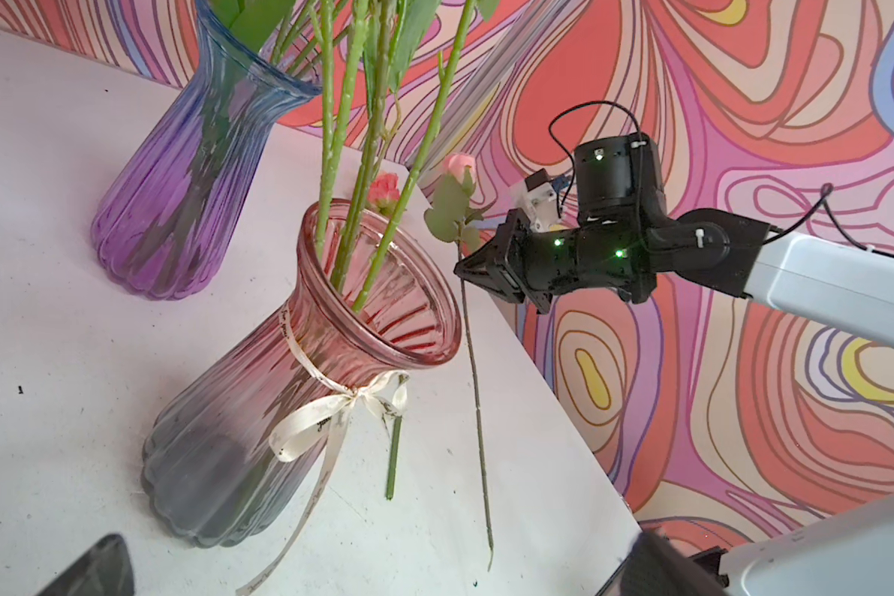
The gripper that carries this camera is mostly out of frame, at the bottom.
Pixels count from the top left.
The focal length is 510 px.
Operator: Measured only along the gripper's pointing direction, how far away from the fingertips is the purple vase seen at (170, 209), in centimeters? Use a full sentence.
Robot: Along the gripper's pointing direction, the purple vase seen at (170, 209) lies ahead of the fingertips by 30.3 centimeters.
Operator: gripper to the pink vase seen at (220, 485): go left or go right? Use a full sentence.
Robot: The side of the gripper that the pink vase seen at (220, 485) is on is the left.
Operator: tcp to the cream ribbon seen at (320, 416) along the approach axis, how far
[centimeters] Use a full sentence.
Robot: The gripper's remaining advance to be level with the cream ribbon seen at (320, 416) is 13.7 centimeters.
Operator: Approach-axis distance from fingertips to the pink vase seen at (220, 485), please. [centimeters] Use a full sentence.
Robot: The axial distance from the jaws to the pink vase seen at (220, 485) is 14.9 centimeters.
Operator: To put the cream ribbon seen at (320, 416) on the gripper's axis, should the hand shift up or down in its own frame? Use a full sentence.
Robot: In the gripper frame, the vertical direction toward the cream ribbon seen at (320, 416) is down.
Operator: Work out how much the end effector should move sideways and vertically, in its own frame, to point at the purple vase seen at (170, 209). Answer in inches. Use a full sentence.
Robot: The in-plane displacement from the gripper axis to the purple vase seen at (170, 209) amounts to 6.0 inches to the left and 1.6 inches down.
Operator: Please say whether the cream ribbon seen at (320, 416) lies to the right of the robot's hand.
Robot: no
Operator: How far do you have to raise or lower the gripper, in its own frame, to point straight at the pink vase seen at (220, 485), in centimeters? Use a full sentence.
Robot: The TCP, moving up or down in gripper coordinates to center on the pink vase seen at (220, 485), needs to go 14.1 centimeters down.
